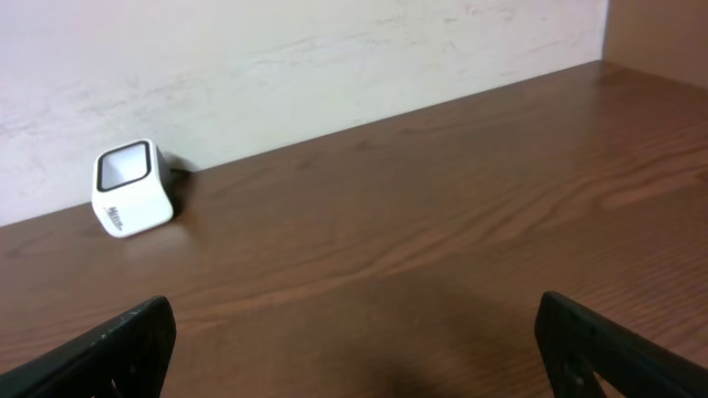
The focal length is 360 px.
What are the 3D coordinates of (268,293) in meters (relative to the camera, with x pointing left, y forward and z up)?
(0.076, 0.332, -0.089)

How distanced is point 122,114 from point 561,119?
627mm

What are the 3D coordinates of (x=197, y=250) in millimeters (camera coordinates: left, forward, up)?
(178, 415, -61)

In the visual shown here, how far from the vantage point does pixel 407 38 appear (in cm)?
54.9

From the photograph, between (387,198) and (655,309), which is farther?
(387,198)

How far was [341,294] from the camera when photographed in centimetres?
31.1

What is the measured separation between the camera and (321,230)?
393mm

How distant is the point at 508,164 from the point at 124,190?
474mm

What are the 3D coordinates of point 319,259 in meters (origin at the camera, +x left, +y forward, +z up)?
(0.031, 0.354, -0.061)

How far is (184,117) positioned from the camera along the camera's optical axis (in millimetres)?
554

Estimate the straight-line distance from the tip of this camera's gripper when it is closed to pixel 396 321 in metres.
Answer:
0.194

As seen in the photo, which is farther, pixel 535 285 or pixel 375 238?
pixel 375 238

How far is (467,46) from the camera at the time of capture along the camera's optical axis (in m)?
0.572

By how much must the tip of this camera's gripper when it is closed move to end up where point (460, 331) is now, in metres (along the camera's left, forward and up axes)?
(-0.079, 0.162, -0.061)

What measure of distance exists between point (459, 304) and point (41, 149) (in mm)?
636

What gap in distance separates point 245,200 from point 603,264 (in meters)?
0.401

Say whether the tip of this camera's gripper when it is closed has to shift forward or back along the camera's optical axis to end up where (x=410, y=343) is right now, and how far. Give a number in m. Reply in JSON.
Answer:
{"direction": "forward", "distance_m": 0.163}

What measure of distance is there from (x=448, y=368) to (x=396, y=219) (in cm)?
16.9

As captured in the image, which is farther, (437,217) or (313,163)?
(313,163)

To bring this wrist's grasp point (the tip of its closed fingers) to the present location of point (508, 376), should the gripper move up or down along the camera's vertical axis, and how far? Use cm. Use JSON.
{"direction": "down", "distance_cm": 7.8}

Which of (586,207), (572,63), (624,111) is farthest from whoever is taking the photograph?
(572,63)

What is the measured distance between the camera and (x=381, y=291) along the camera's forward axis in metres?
0.303

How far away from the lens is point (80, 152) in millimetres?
554

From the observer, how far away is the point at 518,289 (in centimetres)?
27.5

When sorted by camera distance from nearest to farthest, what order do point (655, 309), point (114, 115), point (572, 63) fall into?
point (655, 309) → point (114, 115) → point (572, 63)

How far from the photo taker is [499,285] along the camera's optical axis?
0.281 meters

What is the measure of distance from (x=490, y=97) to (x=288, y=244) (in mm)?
410
